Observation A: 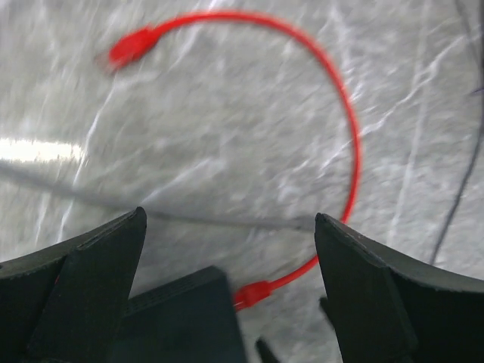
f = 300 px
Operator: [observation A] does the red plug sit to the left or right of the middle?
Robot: Left.
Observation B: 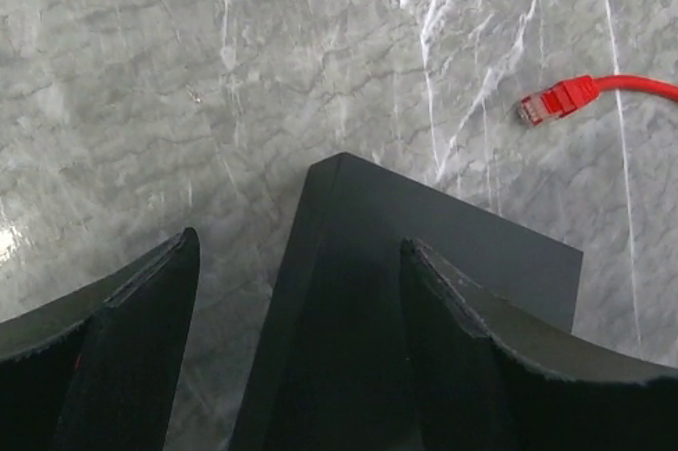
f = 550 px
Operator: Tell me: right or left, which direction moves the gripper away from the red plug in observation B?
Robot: Left.
